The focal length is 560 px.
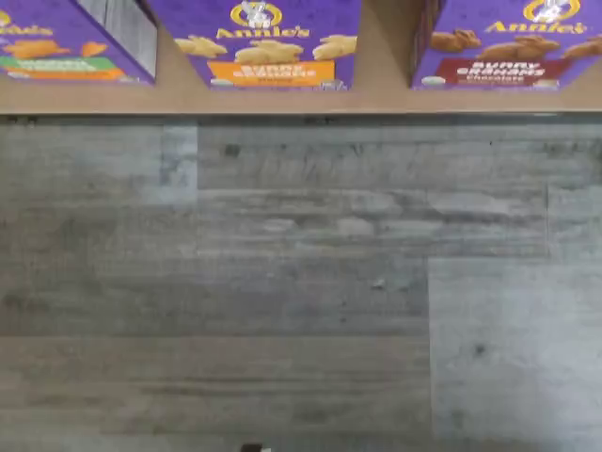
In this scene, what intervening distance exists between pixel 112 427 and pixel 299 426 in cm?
19.8

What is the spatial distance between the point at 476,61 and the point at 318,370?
0.338m

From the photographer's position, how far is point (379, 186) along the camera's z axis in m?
0.609

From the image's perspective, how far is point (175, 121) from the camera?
0.622 metres

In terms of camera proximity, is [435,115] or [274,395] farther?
[274,395]

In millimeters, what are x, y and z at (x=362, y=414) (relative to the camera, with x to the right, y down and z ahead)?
(56, 186, 595)

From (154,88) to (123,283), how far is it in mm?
209

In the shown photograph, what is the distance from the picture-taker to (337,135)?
0.614 metres

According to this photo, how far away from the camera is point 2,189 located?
0.625 metres

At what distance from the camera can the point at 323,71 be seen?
1.592 ft

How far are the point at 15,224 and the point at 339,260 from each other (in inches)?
13.96

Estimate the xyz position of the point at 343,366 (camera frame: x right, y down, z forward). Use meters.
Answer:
(0.037, 0.137, 0.598)

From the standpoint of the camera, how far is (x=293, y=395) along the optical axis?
599 mm

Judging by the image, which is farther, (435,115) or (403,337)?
(403,337)

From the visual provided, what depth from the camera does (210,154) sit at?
0.618 meters

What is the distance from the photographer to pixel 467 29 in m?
0.404

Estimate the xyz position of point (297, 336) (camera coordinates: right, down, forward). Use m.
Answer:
(-0.012, 0.107, 0.602)

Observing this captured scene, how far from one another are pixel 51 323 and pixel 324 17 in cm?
44.1

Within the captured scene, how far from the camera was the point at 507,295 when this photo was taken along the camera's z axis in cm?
59.6

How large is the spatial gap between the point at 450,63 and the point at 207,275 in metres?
0.323
